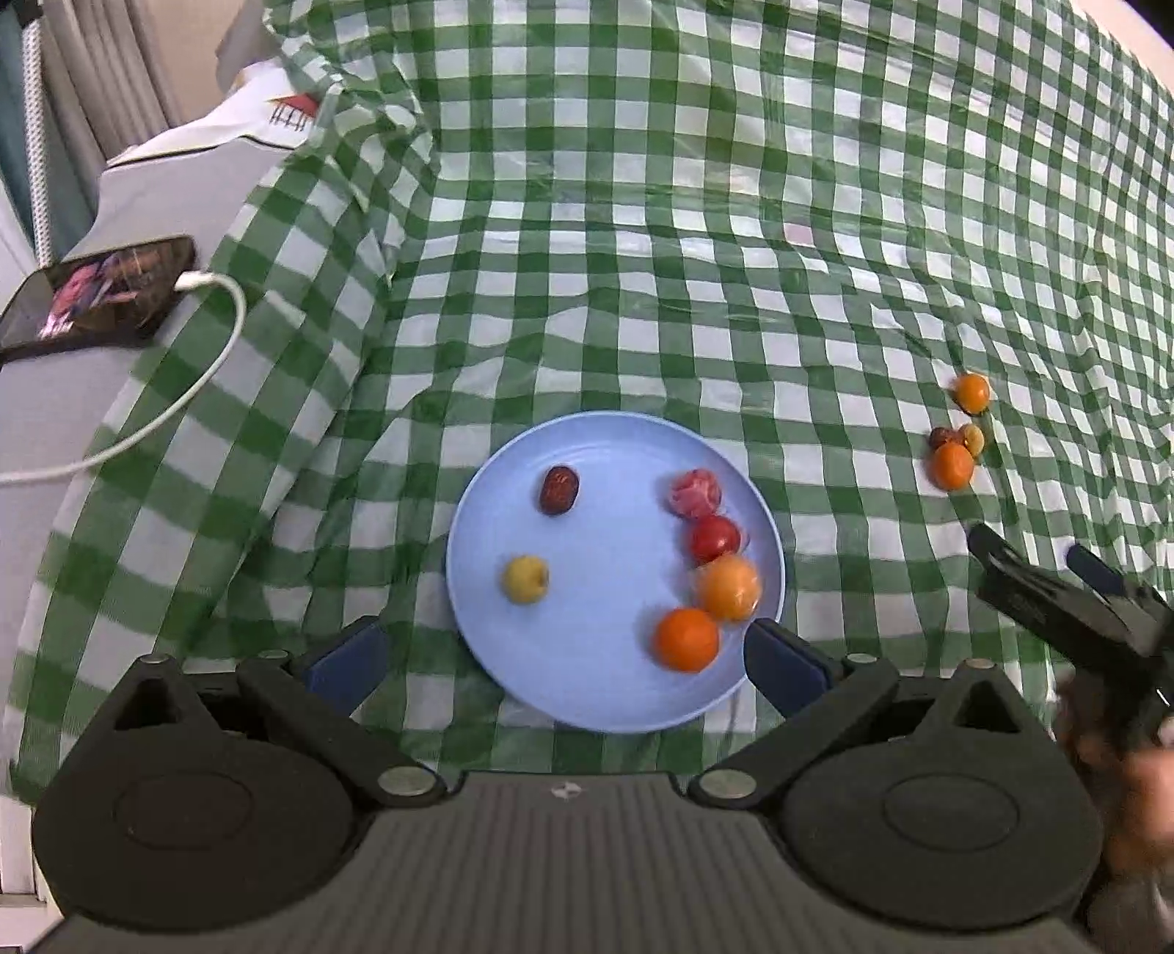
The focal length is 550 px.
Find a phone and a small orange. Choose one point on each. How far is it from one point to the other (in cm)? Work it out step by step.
Phone: pixel (132, 293), depth ≈ 20.9 cm
Small orange: pixel (687, 641), depth ≈ 28.2 cm
Offset across the image ≈ 35.4 cm
Depth offset = 28.2 − 20.9 = 7.3 cm
Total distance = √(offset across the image² + depth offset²) = √(35.4² + 7.3²) = 36.1 cm
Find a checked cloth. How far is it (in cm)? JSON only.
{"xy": [748, 223], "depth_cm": 49.7}
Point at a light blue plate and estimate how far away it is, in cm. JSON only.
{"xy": [572, 654], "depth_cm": 29.8}
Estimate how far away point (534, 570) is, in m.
0.298
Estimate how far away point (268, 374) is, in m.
0.279
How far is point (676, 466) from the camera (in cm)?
35.2
